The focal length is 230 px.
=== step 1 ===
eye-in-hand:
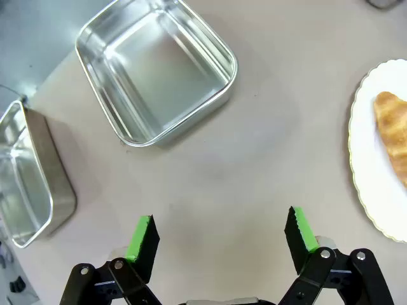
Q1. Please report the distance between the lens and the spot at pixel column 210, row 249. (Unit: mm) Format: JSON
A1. {"result_mm": 233}

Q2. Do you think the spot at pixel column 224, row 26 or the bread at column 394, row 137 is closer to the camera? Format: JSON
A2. {"result": "bread at column 394, row 137"}

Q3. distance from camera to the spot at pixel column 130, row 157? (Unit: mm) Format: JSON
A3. {"result_mm": 258}

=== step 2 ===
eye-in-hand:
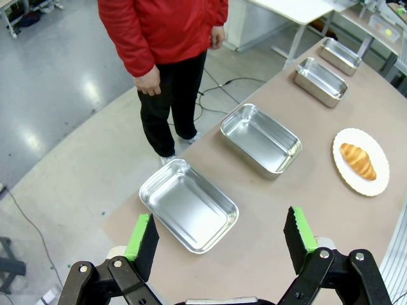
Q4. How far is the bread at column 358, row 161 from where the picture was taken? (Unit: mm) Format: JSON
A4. {"result_mm": 531}

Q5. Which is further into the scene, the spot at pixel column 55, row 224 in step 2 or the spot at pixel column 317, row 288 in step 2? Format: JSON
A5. {"result": "spot at pixel column 55, row 224 in step 2"}

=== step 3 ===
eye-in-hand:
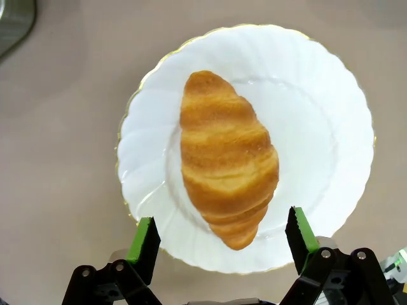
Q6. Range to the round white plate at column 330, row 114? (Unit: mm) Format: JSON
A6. {"result_mm": 164}

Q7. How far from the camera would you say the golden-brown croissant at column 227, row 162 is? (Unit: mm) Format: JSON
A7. {"result_mm": 139}

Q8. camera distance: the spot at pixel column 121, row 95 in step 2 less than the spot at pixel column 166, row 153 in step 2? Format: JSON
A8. {"result": false}

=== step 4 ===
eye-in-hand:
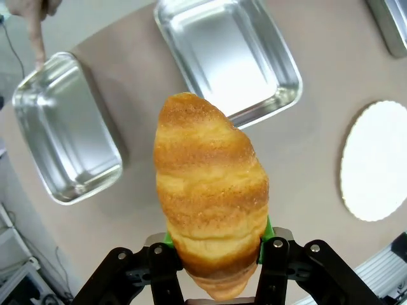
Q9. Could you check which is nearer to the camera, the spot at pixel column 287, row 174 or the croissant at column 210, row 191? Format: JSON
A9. {"result": "croissant at column 210, row 191"}

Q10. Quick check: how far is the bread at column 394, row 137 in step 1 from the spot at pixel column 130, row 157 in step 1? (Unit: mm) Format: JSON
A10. {"result_mm": 290}

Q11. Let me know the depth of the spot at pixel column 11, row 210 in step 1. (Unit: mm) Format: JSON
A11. {"result_mm": 249}

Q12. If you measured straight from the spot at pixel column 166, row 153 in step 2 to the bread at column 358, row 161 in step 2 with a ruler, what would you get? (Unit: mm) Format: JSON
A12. {"result_mm": 1126}

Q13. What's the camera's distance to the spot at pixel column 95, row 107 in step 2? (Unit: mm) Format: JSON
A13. {"result_mm": 1745}

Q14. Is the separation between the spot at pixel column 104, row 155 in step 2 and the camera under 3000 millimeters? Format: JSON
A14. {"result": true}

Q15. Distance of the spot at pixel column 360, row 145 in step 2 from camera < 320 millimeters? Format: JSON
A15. {"result": false}

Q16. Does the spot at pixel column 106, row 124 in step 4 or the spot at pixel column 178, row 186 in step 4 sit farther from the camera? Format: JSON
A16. {"result": "spot at pixel column 106, row 124 in step 4"}

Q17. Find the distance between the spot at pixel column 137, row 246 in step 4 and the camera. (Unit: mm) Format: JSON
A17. {"result_mm": 348}

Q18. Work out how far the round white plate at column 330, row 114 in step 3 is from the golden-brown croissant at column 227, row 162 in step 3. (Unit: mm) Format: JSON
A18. {"result_mm": 99}

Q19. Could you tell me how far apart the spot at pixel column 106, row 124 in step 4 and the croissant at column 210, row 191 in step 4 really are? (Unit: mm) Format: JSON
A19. {"result_mm": 209}

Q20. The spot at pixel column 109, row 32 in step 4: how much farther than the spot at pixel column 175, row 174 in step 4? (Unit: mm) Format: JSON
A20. {"result_mm": 178}

